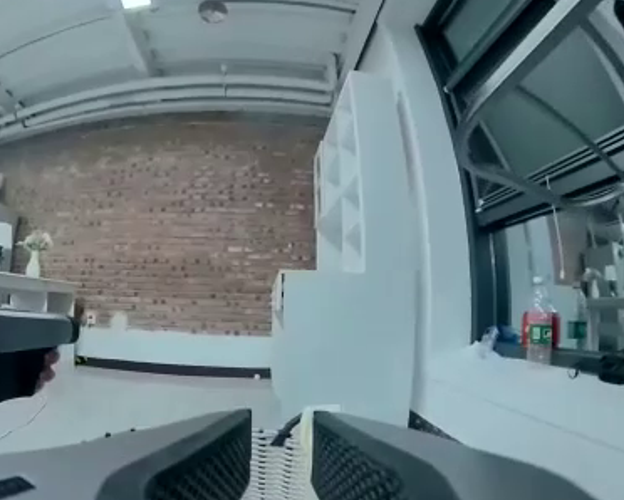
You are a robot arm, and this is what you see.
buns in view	no
